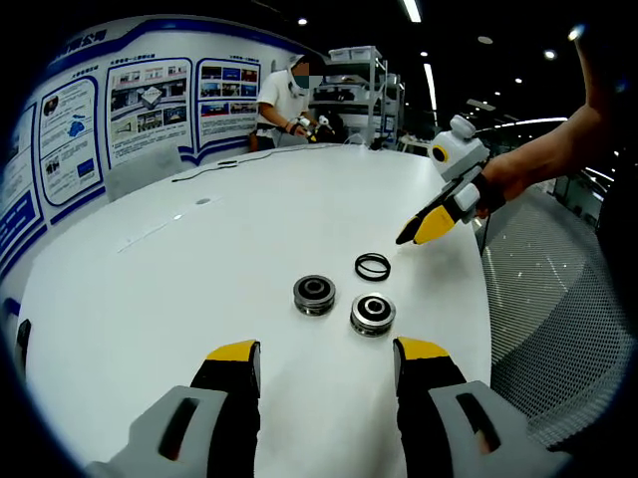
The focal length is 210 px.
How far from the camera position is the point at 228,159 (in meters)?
1.018

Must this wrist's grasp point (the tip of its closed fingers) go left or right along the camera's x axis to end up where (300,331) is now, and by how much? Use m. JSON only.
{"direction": "left", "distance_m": 0.025}

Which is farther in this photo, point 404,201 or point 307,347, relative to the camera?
point 404,201

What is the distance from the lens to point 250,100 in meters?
2.056

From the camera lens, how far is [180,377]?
123 millimetres

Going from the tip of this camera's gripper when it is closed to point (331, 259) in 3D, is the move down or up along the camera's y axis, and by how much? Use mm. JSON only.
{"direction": "up", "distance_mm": 39}

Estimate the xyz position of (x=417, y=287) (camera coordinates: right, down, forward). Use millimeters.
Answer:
(112, 51, 234)

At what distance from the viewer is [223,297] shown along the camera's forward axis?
212 millimetres

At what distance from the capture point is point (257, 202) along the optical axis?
1.481 ft

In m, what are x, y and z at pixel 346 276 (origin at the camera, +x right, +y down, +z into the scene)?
(0.027, 0.038, 0.251)

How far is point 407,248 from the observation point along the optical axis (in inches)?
12.01

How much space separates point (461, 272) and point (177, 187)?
83.1cm

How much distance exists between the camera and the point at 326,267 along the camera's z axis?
0.264 m

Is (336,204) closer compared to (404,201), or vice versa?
(336,204)

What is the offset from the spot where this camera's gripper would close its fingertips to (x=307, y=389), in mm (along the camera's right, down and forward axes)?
(-16, 53, 19)

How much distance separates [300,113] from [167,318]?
5.559 feet

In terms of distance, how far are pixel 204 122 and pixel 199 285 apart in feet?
7.503

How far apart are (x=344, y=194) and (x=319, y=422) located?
0.463 meters

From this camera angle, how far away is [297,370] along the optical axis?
5.83 inches

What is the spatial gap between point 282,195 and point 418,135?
18.766ft

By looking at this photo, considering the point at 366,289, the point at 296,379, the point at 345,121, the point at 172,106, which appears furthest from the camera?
the point at 345,121

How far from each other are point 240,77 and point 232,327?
2.735 m

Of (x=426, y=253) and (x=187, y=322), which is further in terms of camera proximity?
(x=426, y=253)

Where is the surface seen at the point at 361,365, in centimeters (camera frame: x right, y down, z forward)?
(3.1, 10.0, 15.3)

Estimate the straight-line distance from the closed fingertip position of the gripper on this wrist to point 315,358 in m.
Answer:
0.058

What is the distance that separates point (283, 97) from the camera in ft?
4.055

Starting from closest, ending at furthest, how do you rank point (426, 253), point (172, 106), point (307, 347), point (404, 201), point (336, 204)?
1. point (307, 347)
2. point (426, 253)
3. point (336, 204)
4. point (404, 201)
5. point (172, 106)
